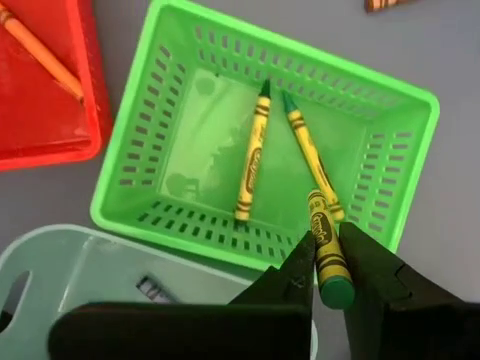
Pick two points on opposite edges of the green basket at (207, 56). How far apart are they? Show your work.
Physical size ≈ 15.2 cm
Opposite edges: (120, 107), (413, 192)
Apparent size = √((413 - 120)² + (192 - 107)²) = 305 px
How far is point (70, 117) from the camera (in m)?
0.20
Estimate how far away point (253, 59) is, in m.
0.18
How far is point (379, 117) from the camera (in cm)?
20.4
